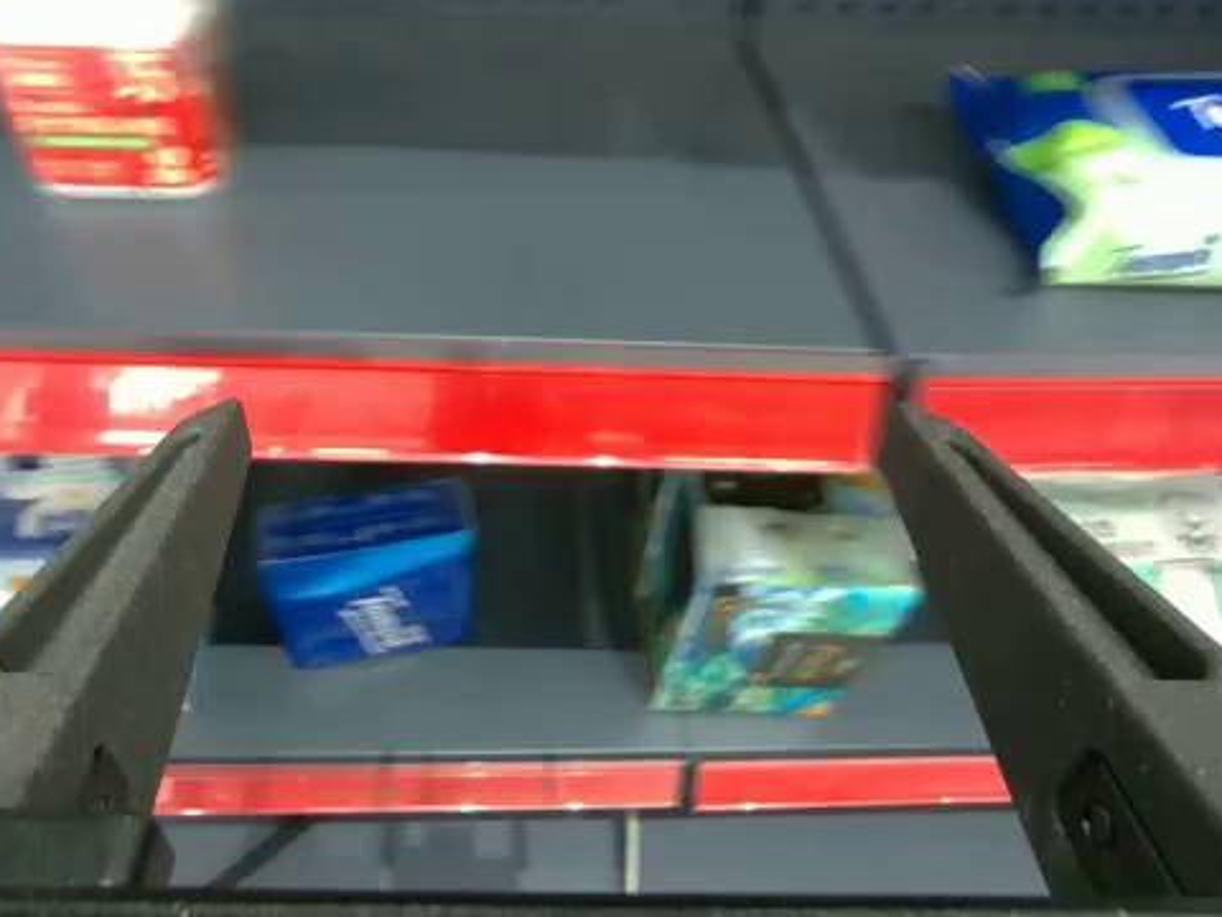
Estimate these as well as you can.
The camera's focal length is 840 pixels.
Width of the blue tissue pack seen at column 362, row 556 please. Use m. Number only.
0.142
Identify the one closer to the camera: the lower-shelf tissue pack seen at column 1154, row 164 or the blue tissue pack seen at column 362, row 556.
lower-shelf tissue pack
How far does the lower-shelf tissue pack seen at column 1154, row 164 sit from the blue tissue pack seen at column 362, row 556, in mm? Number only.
457
